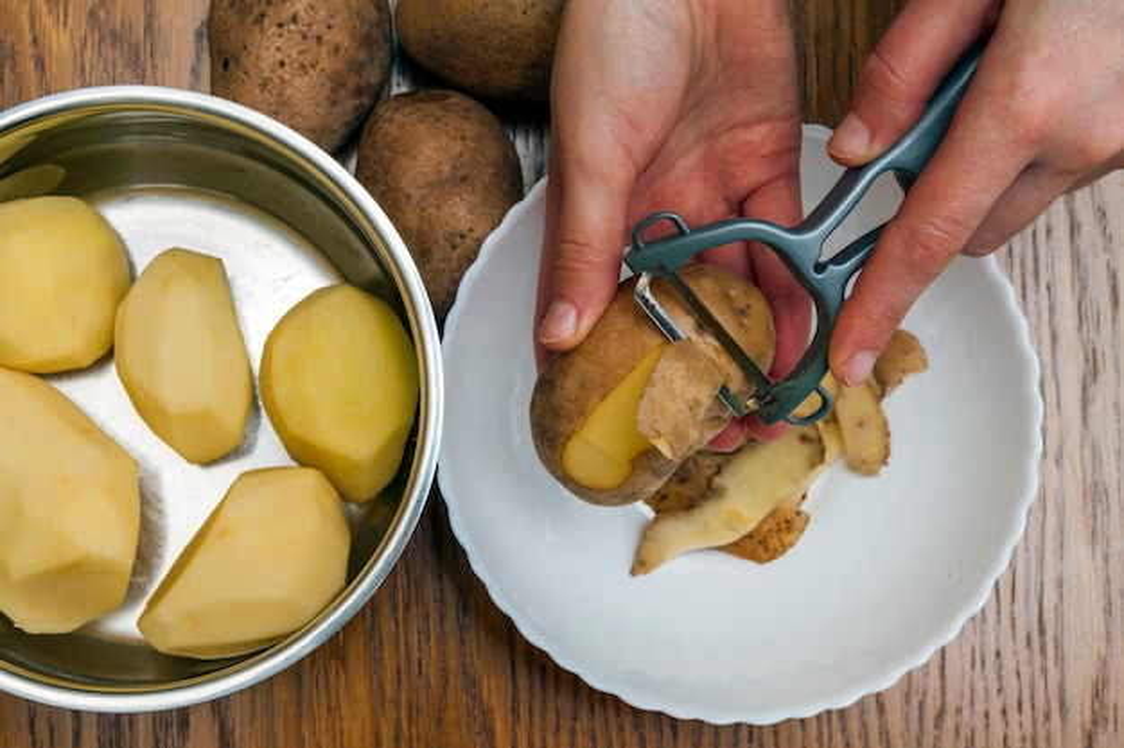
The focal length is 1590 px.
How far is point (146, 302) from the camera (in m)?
0.475
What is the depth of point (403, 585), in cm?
54.3
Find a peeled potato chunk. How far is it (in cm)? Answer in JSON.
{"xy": [342, 388], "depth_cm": 47.1}
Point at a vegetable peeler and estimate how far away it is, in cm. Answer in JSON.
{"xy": [794, 257], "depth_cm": 45.2}
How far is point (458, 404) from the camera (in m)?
0.545
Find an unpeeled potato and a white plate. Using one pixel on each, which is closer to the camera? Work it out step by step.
Unpeeled potato: pixel (645, 388), depth ≈ 45.1 cm
White plate: pixel (719, 601), depth ≈ 55.8 cm
Compare the depths: 45.1 < 55.8
Answer: unpeeled potato
